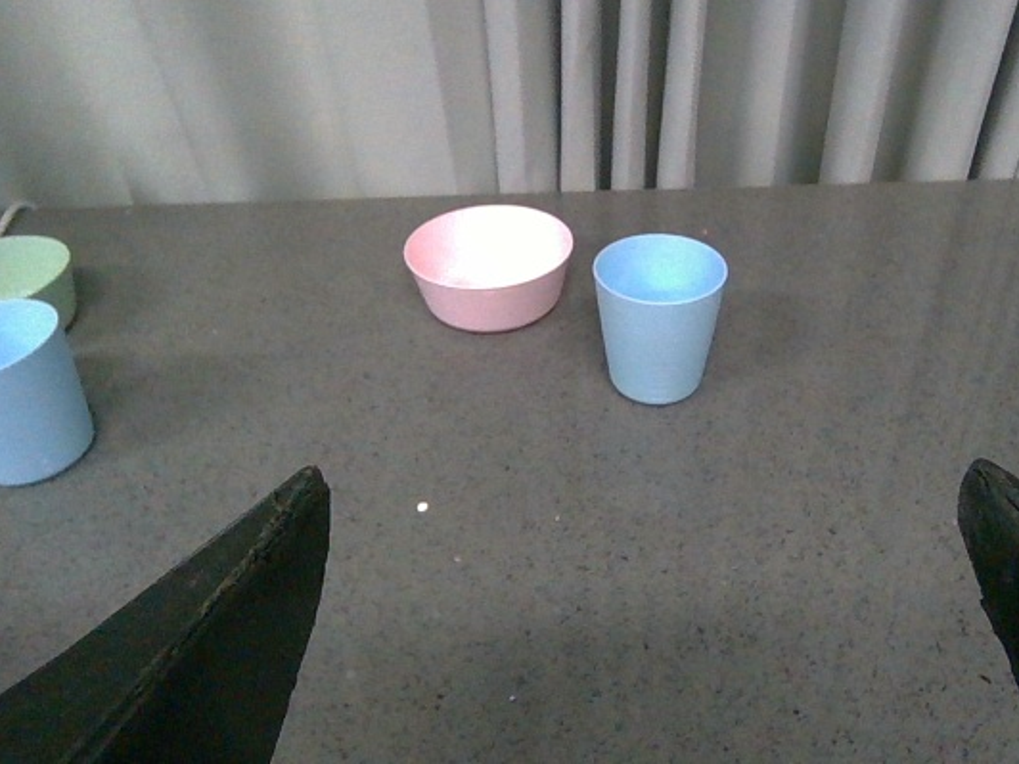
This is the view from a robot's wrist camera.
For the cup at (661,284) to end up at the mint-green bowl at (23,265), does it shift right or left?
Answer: Left
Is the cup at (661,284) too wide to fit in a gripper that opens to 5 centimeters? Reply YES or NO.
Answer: YES
